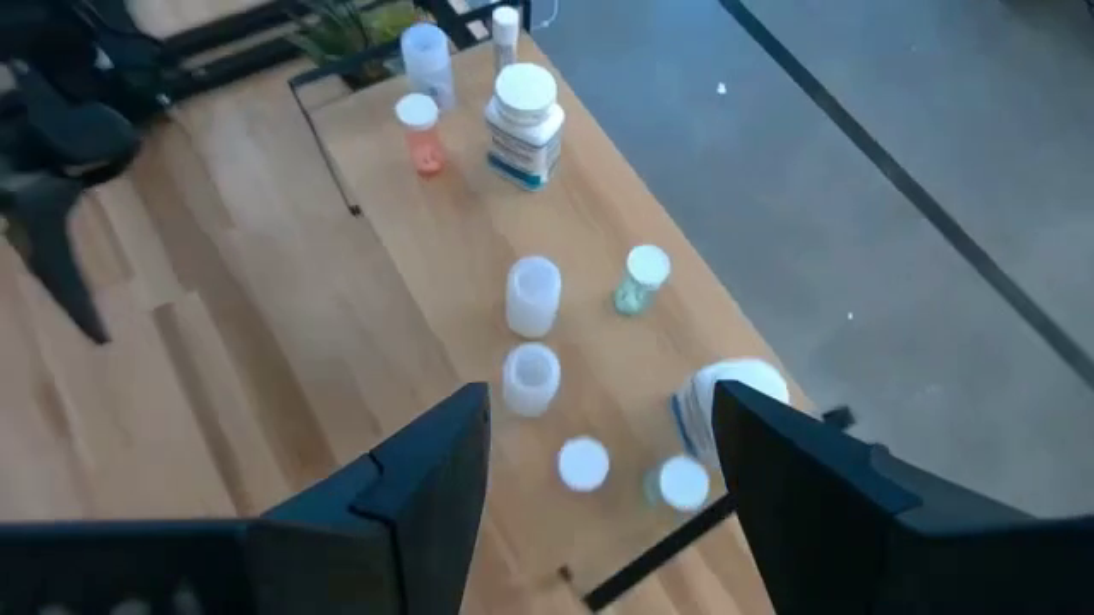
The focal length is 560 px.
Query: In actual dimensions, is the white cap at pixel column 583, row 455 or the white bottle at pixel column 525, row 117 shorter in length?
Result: The white cap
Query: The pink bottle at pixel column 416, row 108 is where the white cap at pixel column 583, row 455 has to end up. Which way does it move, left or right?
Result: Left
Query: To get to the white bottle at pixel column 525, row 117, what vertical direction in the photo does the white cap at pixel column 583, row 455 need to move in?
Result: Up
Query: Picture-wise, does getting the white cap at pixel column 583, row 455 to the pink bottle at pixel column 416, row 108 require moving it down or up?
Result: Up
